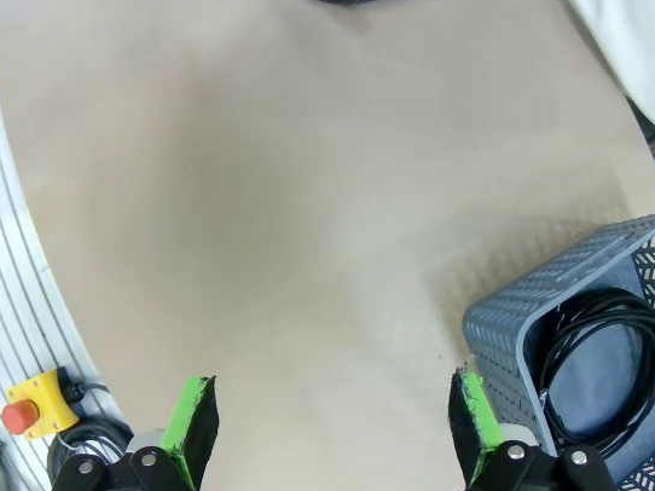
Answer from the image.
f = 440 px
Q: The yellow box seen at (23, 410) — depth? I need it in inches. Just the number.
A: 15.4
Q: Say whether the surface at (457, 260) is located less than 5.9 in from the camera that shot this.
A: No.
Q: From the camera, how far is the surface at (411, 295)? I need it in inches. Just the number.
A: 14.2
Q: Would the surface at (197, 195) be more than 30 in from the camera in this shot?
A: No.
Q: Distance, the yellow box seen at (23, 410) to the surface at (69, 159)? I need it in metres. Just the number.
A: 0.294
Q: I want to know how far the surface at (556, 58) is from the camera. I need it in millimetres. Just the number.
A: 374
